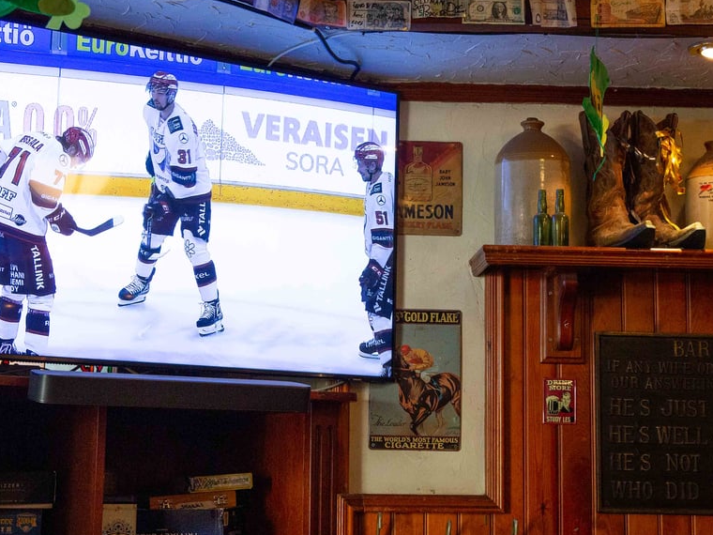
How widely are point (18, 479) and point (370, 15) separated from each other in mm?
1489

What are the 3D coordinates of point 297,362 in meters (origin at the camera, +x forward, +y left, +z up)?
(3.20, 0.16, -0.26)

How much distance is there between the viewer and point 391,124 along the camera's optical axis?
3.43 metres

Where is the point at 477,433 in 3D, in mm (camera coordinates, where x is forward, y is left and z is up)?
(3340, -352, -479)

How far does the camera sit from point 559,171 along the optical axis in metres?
3.32

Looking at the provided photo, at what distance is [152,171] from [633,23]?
1.35m

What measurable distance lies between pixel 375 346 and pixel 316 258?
305 mm

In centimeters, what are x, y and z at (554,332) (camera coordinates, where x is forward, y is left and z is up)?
(327, -56, -19)

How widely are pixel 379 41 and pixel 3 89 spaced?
101 centimetres

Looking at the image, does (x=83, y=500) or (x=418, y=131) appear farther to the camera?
(x=418, y=131)

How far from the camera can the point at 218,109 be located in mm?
3193

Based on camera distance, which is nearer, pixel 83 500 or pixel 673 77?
pixel 83 500

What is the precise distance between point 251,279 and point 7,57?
2.84ft

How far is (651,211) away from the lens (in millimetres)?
3329

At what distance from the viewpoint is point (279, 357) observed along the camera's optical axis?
319cm

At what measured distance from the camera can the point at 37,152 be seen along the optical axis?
2.96 m

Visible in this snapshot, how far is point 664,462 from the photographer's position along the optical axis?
128 inches

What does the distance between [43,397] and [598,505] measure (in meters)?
1.54

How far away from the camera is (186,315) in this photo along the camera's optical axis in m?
3.10

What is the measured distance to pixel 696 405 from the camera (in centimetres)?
328
